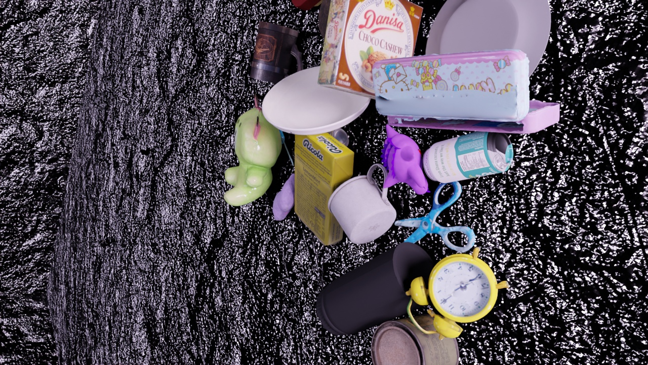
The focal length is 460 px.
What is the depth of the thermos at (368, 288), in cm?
67.5
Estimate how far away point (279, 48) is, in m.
0.876
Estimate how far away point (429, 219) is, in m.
0.640
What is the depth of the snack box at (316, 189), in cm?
77.4
